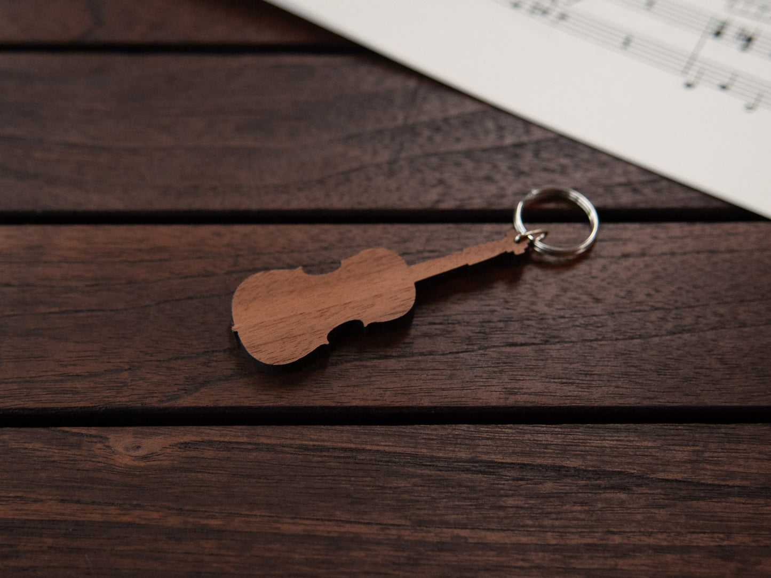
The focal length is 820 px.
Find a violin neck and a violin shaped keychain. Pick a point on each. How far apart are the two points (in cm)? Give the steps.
Violin neck: pixel (468, 257), depth ≈ 22.5 cm
Violin shaped keychain: pixel (365, 290), depth ≈ 22.0 cm
Offset across the image ≈ 3.0 cm
Depth offset = 22.5 - 22.0 = 0.5 cm
Distance = sqrt(offset across the image^2 + depth offset^2) = sqrt(3.0^2 + 0.5^2) = 3.0 cm
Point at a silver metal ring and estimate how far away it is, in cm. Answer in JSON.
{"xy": [561, 195], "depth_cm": 24.3}
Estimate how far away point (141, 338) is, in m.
0.219
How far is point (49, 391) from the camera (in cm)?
21.3
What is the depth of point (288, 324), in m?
0.215
